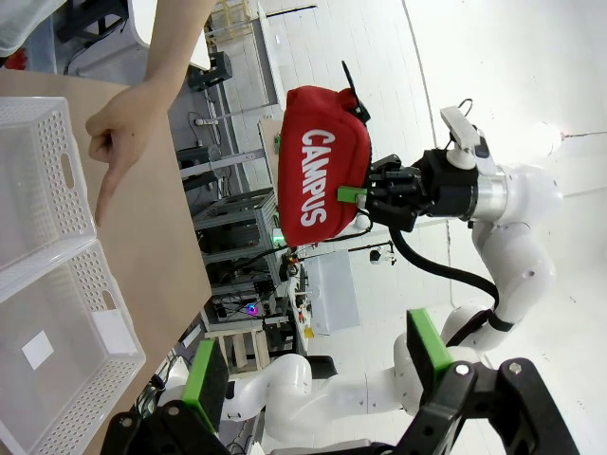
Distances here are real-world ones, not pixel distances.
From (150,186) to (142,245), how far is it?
0.496 ft

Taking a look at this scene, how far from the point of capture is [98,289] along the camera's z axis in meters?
0.459

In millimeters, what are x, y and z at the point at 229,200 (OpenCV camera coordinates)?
(-716, -308, 3250)

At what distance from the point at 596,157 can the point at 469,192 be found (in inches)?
204.82

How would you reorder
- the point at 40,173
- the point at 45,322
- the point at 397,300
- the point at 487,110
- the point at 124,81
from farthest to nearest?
the point at 397,300
the point at 487,110
the point at 124,81
the point at 40,173
the point at 45,322

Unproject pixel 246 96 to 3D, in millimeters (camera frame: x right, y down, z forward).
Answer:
(-703, -1667, 3953)

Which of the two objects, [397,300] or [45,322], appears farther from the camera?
[397,300]

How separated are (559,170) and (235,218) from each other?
4.265 metres

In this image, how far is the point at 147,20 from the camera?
0.766 metres

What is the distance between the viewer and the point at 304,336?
2318 millimetres

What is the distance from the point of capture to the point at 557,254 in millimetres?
4082

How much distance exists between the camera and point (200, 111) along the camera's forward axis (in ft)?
11.439

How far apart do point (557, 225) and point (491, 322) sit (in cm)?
482.7

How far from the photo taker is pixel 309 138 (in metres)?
0.352

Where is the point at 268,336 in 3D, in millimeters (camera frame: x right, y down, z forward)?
(-307, 923, 2945)

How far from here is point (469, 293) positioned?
443.9 centimetres

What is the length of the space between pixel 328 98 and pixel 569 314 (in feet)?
15.121

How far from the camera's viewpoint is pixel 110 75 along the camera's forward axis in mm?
1822

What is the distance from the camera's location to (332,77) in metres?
3.848

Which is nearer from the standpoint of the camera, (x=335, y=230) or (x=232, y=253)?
(x=335, y=230)

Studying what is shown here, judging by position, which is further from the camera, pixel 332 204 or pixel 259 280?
pixel 259 280

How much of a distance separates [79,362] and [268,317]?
7.635ft

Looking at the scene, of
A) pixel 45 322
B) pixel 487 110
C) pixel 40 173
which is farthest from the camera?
pixel 487 110
